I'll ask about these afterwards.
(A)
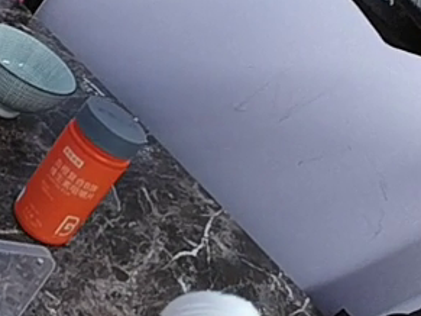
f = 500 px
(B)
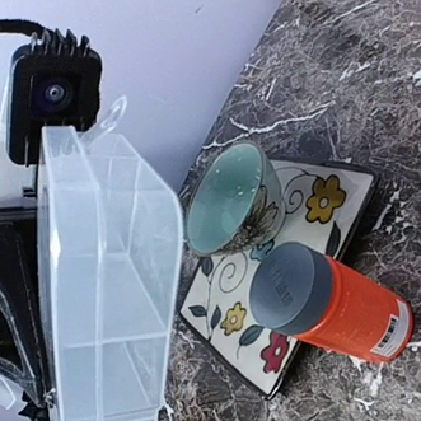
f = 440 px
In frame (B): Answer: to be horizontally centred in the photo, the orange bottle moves left.
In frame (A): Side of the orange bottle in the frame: left.
